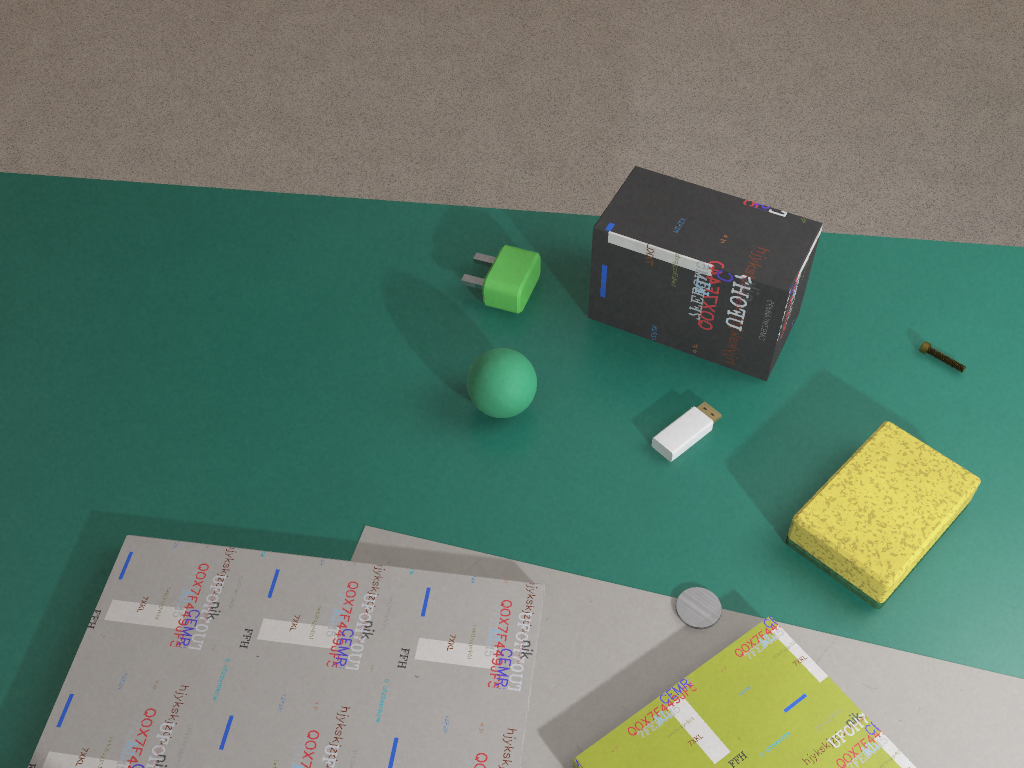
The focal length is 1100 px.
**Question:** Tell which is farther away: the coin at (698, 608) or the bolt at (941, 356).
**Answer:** Probably the bolt.

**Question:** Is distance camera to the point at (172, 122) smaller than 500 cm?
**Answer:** yes

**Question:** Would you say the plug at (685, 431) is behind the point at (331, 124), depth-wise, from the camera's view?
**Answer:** no

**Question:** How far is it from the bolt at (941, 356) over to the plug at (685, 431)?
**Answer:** Close to 18.0 cm.

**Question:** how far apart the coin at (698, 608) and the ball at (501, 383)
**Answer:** It's about 17.1 cm.

